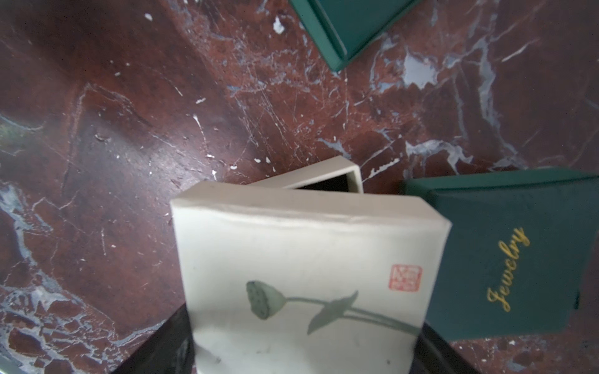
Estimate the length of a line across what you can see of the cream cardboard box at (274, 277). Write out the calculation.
Real size ≈ 8.6 cm
Edge pixels: (182, 277), (435, 277)
Apparent size = 435 - 182 = 253 px
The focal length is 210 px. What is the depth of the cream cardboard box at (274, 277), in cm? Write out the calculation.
Depth = focal length · real size / apparent size = 210 · 8.6 / 253 = 7.1 cm
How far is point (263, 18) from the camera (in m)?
0.107
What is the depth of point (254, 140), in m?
0.122
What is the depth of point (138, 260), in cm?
13.9
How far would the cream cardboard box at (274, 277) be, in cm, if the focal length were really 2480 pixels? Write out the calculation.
Depth = focal length · real size / apparent size = 2480 · 8.6 / 253 = 84.3 cm
